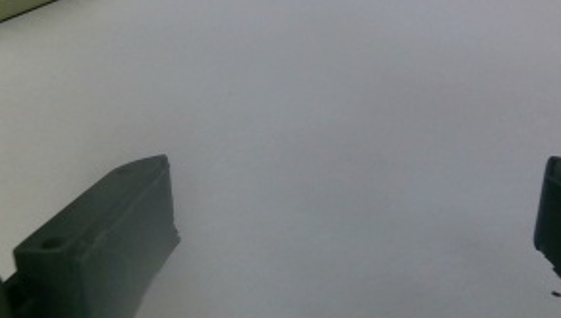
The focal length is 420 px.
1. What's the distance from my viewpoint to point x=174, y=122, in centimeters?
24.9
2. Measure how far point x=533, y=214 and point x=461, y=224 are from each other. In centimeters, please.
3.1
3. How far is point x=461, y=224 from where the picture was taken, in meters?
0.170
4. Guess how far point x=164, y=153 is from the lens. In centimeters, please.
22.9
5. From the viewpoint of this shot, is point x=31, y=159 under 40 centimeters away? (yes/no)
yes
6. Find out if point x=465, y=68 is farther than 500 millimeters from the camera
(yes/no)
no
